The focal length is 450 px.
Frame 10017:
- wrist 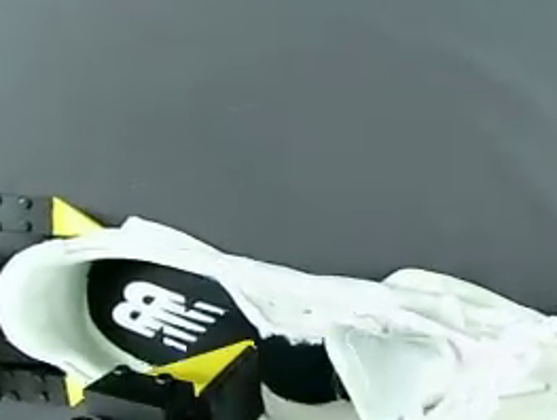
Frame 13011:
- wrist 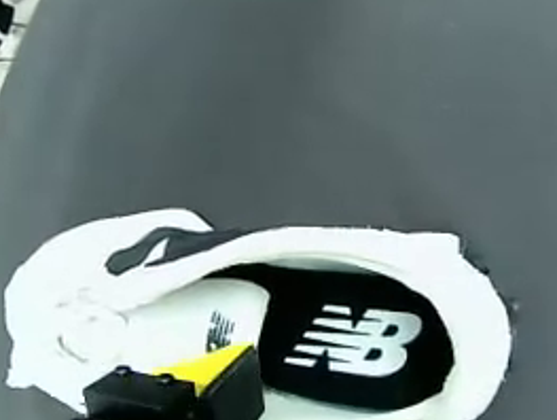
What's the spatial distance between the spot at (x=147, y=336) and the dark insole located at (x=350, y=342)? 8.6 cm
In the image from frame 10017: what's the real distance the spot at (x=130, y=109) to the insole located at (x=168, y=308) 13.5 cm
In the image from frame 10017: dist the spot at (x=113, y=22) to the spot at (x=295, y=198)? 18.9 cm
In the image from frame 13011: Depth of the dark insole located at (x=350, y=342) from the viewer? 18.0 cm
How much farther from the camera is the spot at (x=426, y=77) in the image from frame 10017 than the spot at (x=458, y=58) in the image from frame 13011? 3.6 cm
